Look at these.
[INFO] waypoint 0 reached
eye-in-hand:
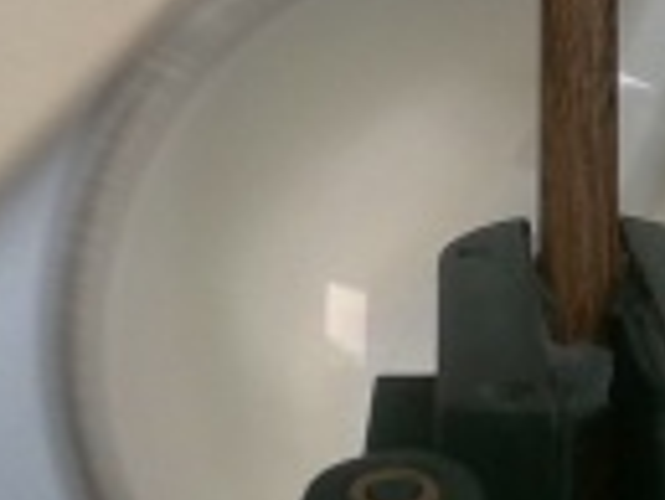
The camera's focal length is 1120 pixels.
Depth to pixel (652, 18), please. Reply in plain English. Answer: I'd estimate 16.0 cm.
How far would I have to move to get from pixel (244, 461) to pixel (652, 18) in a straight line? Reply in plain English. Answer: Estimated: 9.6 cm.
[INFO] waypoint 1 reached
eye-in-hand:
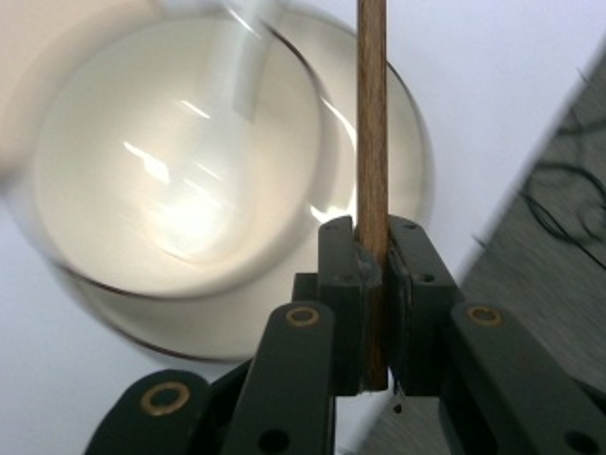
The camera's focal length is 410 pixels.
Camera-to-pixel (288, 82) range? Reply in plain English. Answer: About 18.8 cm.
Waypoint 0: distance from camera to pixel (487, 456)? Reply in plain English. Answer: Maybe 7.9 cm.
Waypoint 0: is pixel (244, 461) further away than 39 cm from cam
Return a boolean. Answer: false
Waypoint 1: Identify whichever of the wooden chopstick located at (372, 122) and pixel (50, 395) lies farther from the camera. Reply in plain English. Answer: pixel (50, 395)
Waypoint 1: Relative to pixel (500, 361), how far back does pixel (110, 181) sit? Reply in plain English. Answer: About 13.0 cm further away.
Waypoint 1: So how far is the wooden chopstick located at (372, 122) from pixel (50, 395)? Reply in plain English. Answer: The distance is about 20.8 cm.
